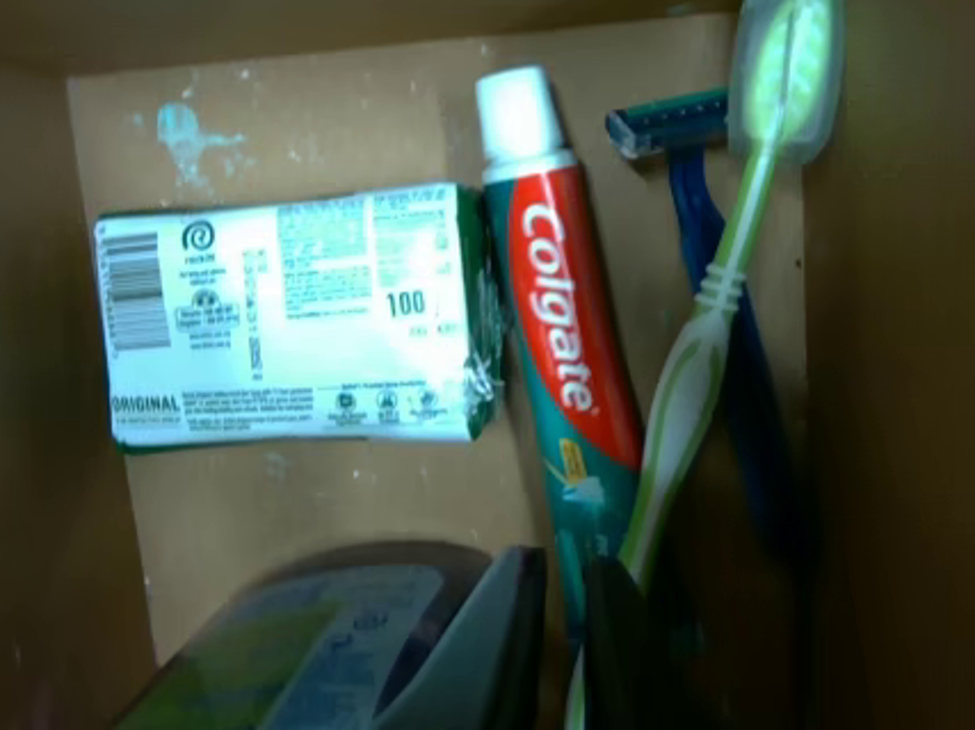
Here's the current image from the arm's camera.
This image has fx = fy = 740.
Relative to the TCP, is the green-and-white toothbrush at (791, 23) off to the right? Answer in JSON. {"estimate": true}
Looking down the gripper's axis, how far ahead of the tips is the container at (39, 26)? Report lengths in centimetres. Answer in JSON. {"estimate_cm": 8}
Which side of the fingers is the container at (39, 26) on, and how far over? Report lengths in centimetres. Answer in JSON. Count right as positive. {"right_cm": -10}
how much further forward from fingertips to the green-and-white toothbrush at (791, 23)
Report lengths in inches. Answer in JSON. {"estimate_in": 3}
